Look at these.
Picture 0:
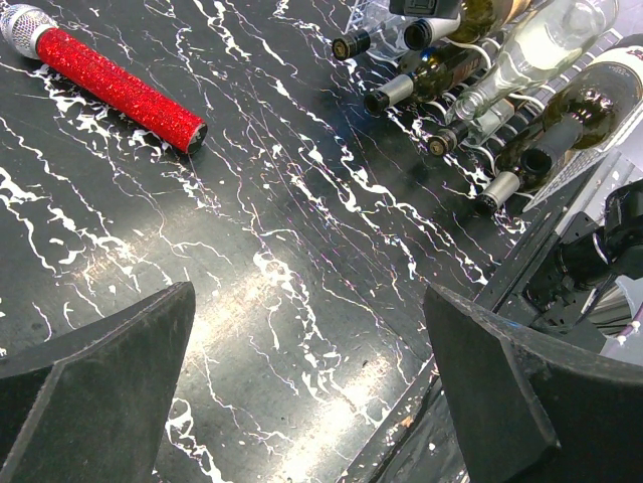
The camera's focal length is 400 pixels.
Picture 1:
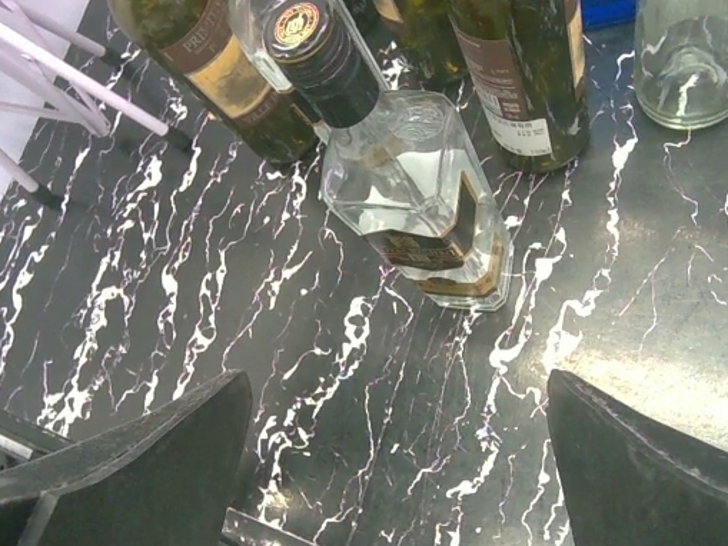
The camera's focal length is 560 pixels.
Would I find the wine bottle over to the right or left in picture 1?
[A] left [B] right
A
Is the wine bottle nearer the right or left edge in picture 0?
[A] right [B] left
A
